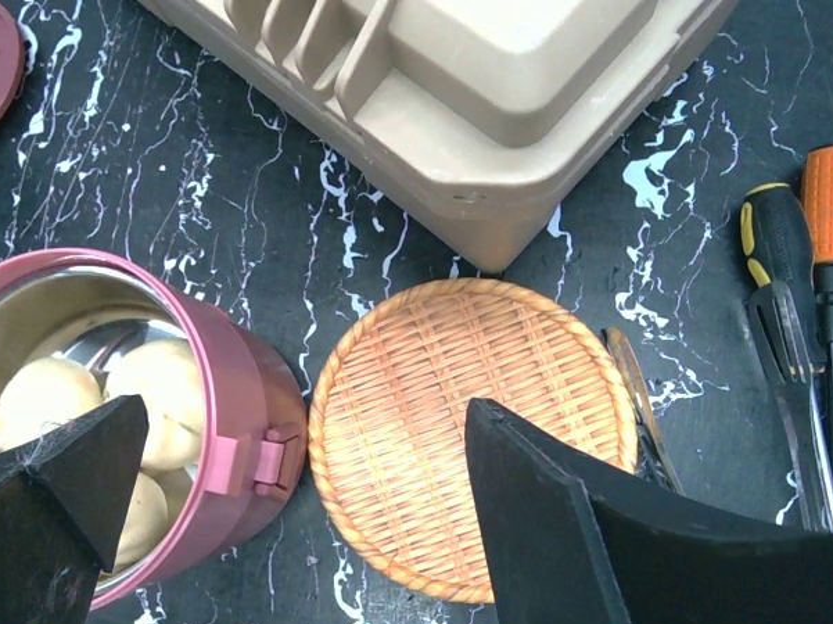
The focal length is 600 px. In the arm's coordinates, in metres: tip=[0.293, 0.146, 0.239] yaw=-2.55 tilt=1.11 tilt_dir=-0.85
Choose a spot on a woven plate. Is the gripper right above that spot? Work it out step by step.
Woven plate: pixel (467, 339)
Where the gripper would land: (407, 447)
Offset right in the picture ~ 0.038 m
Offset up in the picture ~ 0.061 m
Picture right, in the arm's axes = (cos(yaw), sin(yaw)) = (cos(-2.55), sin(-2.55)) = (-0.830, -0.558)
Picture up, in the arm's axes = (-sin(yaw), cos(yaw)) = (0.558, -0.830)
Move = offset right * picture right + offset up * picture up = 0.038 * (-0.830, -0.558) + 0.061 * (0.558, -0.830) = (0.002, -0.072) m
New position = tip + move = (0.293, 0.146) + (0.002, -0.072) = (0.295, 0.074) m
Length of the move = sqrt(0.002**2 + (-0.072)**2) = 0.072 m
Lined up (within 0.02 m)? 0.072 >= 0.02, so no
